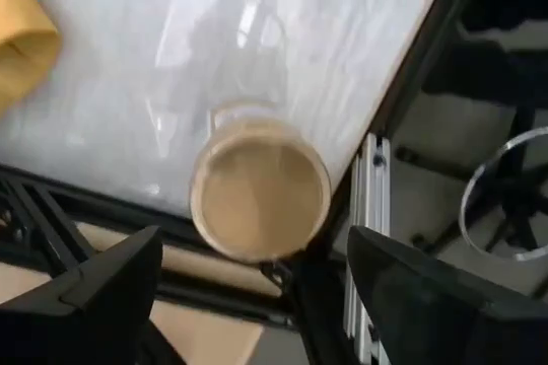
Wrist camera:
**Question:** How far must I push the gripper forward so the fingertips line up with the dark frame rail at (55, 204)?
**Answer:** 10.0 centimetres

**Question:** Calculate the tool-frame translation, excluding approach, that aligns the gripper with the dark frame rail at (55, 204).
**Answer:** left by 12.4 centimetres / down by 2.9 centimetres

